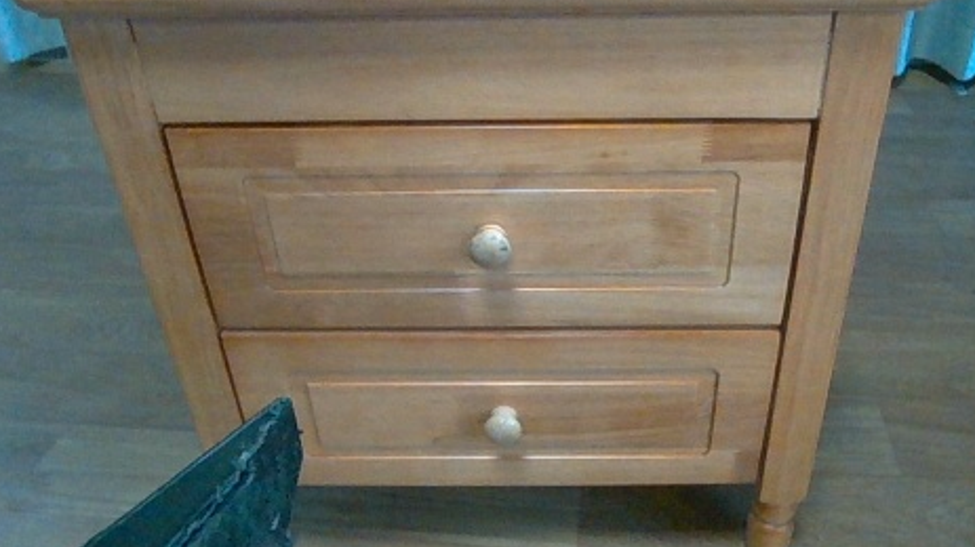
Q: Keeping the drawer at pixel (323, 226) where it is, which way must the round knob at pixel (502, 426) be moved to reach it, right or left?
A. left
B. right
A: A
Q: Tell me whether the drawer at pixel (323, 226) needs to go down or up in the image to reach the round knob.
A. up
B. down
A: B
